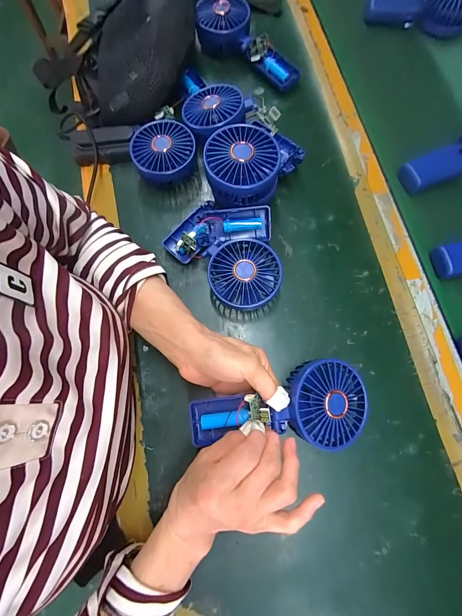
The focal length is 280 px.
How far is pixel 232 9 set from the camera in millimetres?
460

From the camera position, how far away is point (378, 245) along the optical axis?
0.379 meters

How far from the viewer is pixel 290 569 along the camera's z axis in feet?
0.923

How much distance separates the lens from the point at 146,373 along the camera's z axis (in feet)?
1.113

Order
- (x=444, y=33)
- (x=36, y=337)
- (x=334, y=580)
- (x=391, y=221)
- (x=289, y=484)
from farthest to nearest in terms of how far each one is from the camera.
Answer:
1. (x=444, y=33)
2. (x=391, y=221)
3. (x=334, y=580)
4. (x=289, y=484)
5. (x=36, y=337)

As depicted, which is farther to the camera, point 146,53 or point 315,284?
point 146,53

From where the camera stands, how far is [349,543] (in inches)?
11.23

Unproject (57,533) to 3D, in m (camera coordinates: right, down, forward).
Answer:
(-0.115, 0.152, 0.184)

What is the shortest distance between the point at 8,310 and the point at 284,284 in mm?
285

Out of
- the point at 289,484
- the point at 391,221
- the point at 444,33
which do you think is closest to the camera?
the point at 289,484

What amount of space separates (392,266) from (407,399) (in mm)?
170

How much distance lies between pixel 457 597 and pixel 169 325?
0.407 m

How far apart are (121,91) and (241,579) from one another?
2.059ft

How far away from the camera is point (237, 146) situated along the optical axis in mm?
321

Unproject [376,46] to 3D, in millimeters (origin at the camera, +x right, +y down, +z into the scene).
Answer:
(283, -501, 550)

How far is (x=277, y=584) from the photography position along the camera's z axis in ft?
0.917

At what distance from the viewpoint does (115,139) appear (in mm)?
415

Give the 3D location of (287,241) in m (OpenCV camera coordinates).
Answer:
(0.080, -0.091, 0.391)

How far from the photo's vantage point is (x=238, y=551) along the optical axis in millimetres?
288

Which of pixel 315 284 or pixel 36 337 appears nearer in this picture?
pixel 36 337

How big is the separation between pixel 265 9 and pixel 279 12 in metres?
0.025

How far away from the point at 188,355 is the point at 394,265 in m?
0.297

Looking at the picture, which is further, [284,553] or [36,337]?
[284,553]
